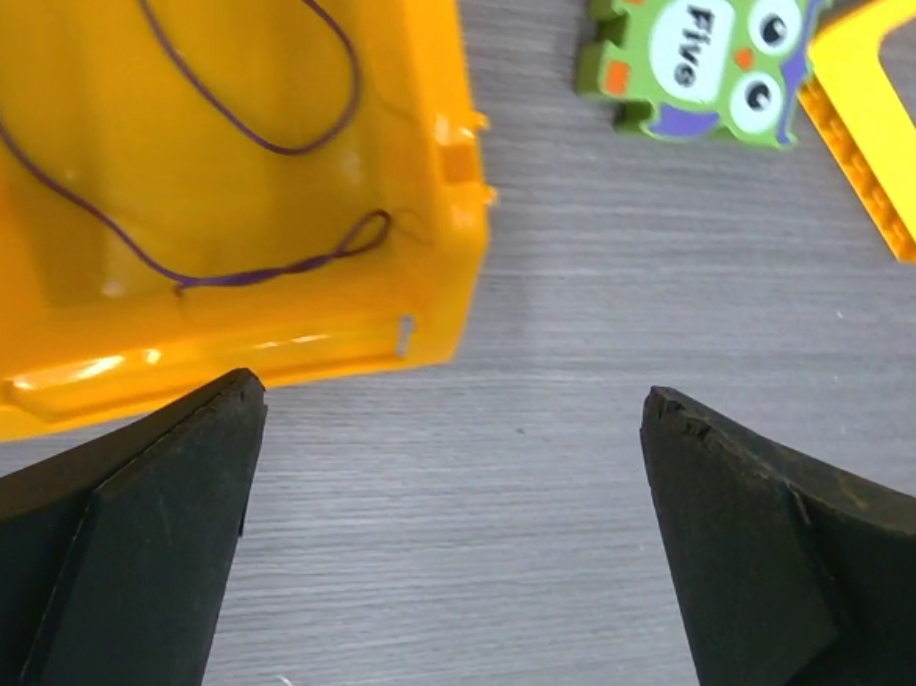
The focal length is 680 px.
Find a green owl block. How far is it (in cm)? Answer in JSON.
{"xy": [695, 55], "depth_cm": 19.4}
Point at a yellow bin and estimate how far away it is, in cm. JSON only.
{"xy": [61, 350], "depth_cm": 16.9}
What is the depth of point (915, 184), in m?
0.23
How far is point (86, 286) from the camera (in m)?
0.19
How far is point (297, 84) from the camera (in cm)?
18.8
